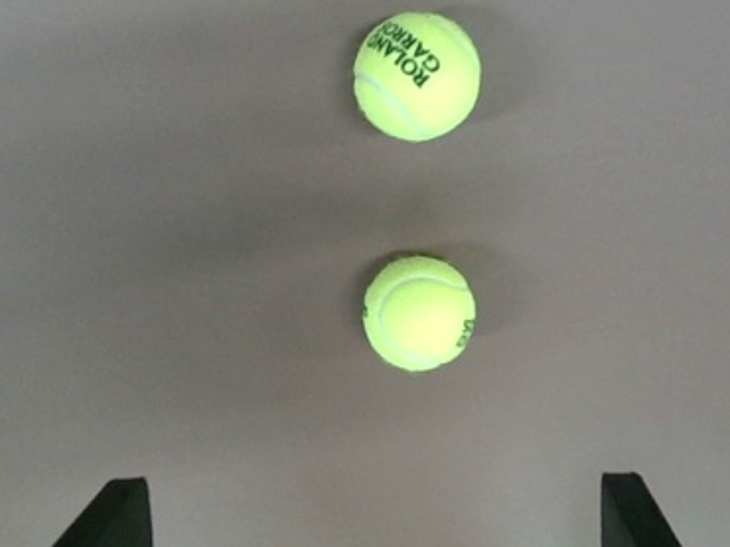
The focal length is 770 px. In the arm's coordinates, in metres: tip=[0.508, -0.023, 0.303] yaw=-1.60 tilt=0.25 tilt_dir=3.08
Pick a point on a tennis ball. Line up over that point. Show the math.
Tennis ball: pixel (415, 74)
Spot straight below the gripper: (404, 144)
Error right in the picture: about 0.007 m
Error up in the picture: about 0.040 m
Picture right, in the arm's axes = (cos(yaw), sin(yaw)) = (cos(-1.60), sin(-1.60)) = (-0.029, -1.000)
Picture up, in the arm's axes = (-sin(yaw), cos(yaw)) = (1.000, -0.029)
Move = error right * picture right + error up * picture up = 0.007 * (-0.029, -1.000) + 0.040 * (1.000, -0.029) = (0.040, -0.008) m
New position = tip + move = (0.508, -0.023) + (0.040, -0.008) = (0.548, -0.031) m
Length of the move = sqrt(0.040^2 + (-0.008)^2) = 0.041 m
Lined up before the move (within 0.02 m)? 0.041 >= 0.02, so no
